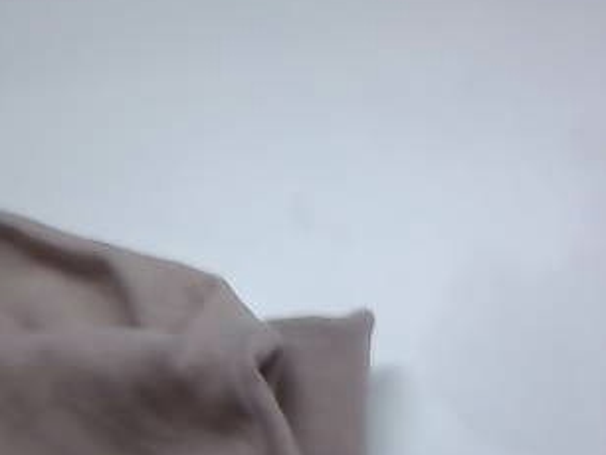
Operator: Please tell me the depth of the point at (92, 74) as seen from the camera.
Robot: Approximately 31.6cm.
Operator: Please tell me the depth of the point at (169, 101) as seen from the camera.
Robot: Approximately 30.2cm.
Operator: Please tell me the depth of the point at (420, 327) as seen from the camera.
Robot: Approximately 24.8cm.
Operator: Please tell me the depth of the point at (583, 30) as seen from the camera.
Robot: Approximately 27.7cm.
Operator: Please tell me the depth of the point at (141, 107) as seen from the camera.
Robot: Approximately 30.4cm.
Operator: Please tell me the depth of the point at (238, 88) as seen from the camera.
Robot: Approximately 29.8cm.
